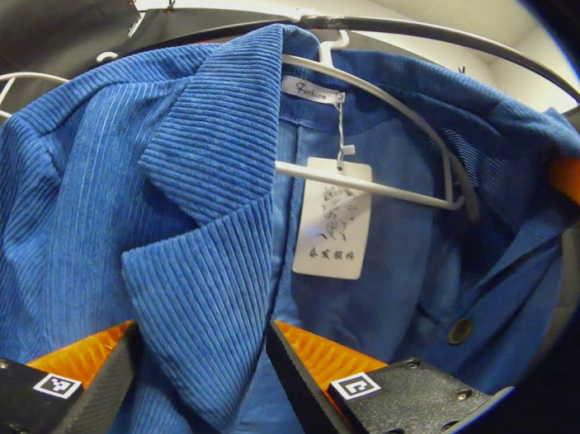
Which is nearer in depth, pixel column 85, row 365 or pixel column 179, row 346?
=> Pixel column 85, row 365 is in front.
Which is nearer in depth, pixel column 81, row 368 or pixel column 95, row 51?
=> Pixel column 81, row 368 is in front.
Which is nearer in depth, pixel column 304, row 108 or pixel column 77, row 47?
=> Pixel column 304, row 108 is in front.
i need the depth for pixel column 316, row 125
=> About 196 mm from the camera.
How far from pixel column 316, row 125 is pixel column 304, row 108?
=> The distance is about 18 mm.
